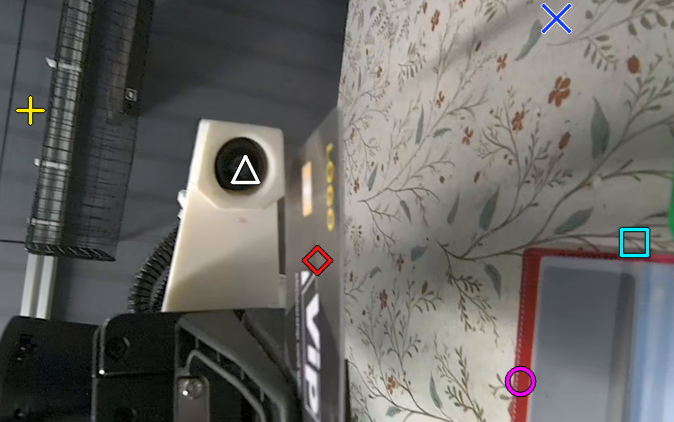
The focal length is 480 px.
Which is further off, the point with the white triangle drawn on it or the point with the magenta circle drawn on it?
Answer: point with the magenta circle drawn on it
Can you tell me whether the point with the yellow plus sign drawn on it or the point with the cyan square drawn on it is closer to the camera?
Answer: point with the cyan square drawn on it
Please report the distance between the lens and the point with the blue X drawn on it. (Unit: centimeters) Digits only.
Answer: 29.5
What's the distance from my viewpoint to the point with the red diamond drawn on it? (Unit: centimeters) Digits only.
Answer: 9.9
